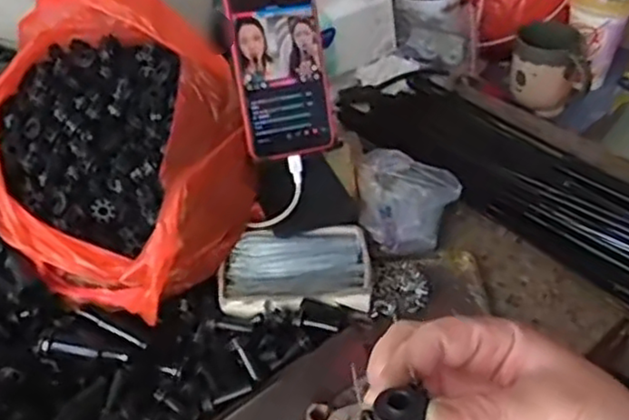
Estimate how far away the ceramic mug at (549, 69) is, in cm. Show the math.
Endpoints: (549, 20), (549, 118)
Real size ~ 13.0 cm
Apparent size = 118 - 20 = 98 px
Focal length ~ 670 px
Distance = focal length * real size / apparent size = 670 * 13.0 / 98 = 88.9 cm
